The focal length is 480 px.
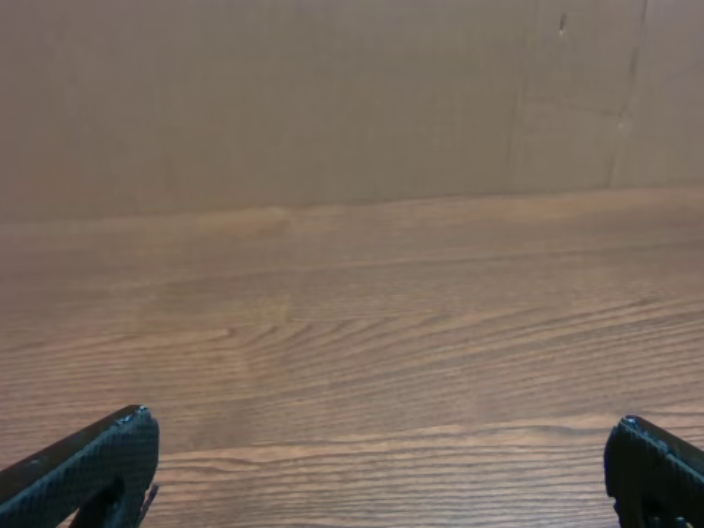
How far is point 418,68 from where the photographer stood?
54.5 cm

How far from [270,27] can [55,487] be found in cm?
53.6

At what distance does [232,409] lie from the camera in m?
0.325

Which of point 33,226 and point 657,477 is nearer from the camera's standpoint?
point 657,477

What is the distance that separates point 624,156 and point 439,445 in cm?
51.1

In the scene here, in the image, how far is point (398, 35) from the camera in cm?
52.8

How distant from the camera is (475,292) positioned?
42.7 cm

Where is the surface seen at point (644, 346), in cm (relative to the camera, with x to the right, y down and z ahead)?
(22.6, 6.4, 35.0)

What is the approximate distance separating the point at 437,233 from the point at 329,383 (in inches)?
9.97

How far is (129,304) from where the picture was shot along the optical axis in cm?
44.3

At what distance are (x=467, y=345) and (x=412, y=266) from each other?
0.129 m

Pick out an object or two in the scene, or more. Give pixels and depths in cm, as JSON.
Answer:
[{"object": "brown cardboard wall", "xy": [354, 101], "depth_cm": 56.1}]

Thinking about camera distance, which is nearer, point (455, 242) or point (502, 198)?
point (455, 242)

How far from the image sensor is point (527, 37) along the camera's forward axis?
0.533 meters

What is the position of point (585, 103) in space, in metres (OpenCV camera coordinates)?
(0.291, -0.200, 0.572)

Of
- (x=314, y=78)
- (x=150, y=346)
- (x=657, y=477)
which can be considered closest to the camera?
(x=657, y=477)

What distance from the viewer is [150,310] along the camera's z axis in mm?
434

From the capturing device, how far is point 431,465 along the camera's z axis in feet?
0.904
